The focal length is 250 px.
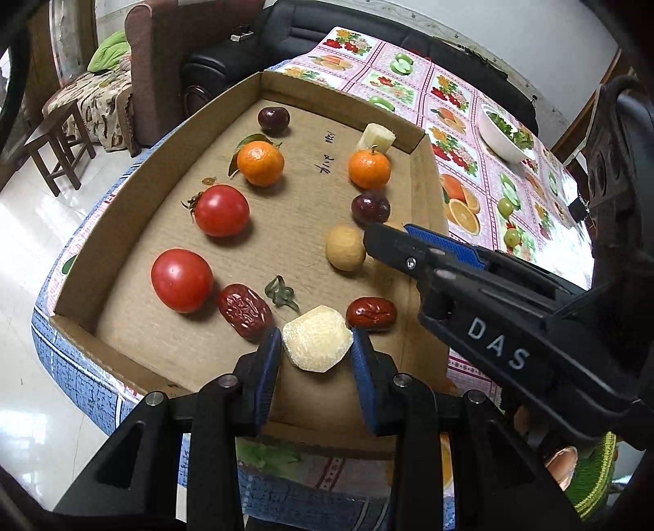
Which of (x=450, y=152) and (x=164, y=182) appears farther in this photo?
(x=450, y=152)

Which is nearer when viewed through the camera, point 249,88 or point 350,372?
point 350,372

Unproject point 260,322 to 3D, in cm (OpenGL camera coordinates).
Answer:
(-2.7, -2.7, -12.2)

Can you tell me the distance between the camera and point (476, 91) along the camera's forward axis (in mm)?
400

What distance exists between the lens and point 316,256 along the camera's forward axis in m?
0.164

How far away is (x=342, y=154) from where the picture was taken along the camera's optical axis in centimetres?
22.3

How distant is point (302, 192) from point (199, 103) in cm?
129.7

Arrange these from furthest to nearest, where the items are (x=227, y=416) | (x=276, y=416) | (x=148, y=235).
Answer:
(x=148, y=235), (x=276, y=416), (x=227, y=416)

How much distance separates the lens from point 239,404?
0.069 m

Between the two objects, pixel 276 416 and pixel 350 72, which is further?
pixel 350 72

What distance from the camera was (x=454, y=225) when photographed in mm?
227

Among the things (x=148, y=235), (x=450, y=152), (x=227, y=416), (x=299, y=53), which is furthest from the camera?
(x=299, y=53)

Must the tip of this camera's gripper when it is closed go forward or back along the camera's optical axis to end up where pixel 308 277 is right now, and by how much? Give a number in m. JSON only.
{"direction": "forward", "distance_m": 0.026}

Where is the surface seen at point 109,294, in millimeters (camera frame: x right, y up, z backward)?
(-129, -16, -119)

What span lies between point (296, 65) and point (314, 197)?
0.318 metres

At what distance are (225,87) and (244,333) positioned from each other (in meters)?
1.254

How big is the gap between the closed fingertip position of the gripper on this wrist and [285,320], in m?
0.020

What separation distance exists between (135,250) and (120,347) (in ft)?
0.210

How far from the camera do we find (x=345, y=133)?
24.4 centimetres

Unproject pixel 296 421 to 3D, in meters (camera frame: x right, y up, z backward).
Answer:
(-0.010, -0.083, -0.117)

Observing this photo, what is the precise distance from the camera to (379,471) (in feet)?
0.362

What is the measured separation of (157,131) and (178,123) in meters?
0.141

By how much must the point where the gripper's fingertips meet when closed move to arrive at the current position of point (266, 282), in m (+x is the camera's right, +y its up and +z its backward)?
(-0.029, 0.026, -0.018)

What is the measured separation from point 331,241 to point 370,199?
4.8cm

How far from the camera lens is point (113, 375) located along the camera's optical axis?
0.073 meters

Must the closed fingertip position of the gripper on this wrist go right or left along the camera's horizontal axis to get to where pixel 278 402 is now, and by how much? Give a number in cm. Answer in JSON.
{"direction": "left", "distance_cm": 1.9}

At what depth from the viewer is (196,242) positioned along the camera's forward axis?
149 mm
